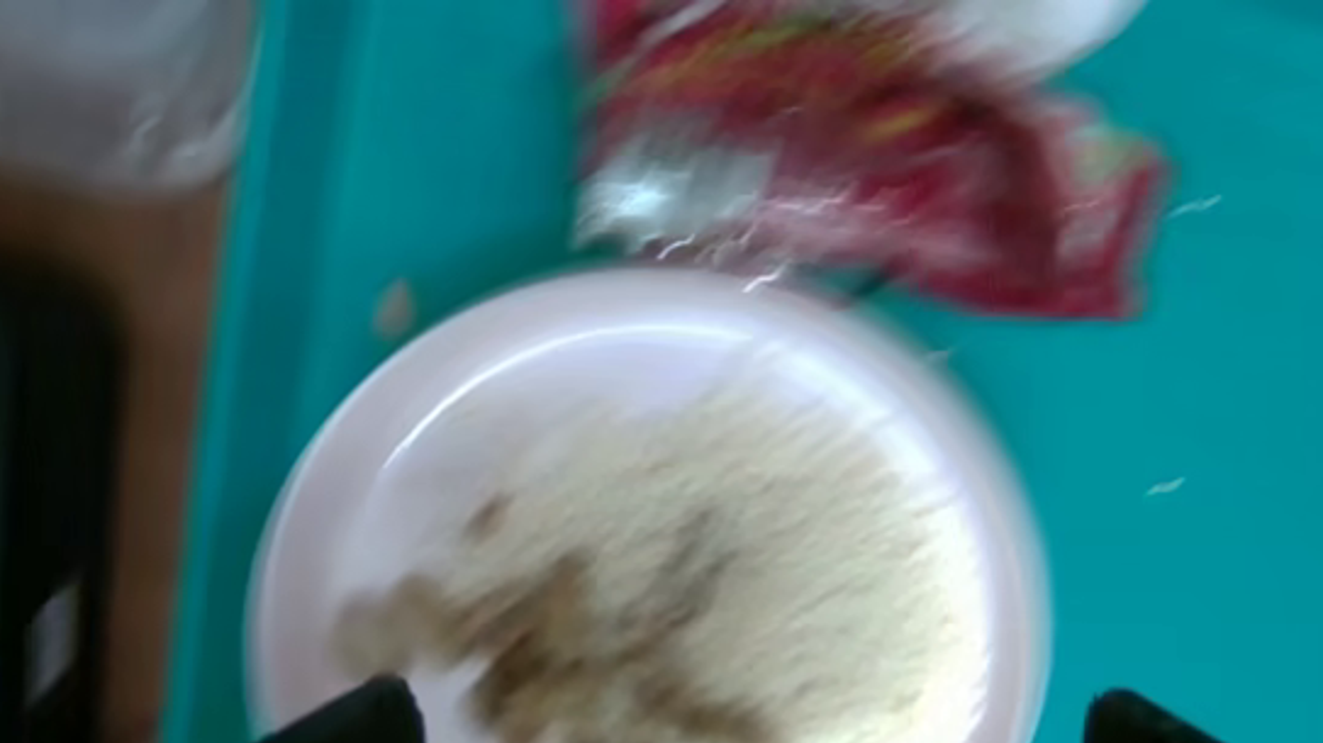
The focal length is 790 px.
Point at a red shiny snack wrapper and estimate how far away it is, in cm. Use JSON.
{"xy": [805, 144], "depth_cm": 17.3}
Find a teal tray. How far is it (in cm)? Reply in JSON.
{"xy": [1297, 595], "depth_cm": 22.0}
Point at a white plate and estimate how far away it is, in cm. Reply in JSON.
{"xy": [624, 337], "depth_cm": 18.2}
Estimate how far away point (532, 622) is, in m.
0.20
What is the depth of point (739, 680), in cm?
20.3
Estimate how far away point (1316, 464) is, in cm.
21.4
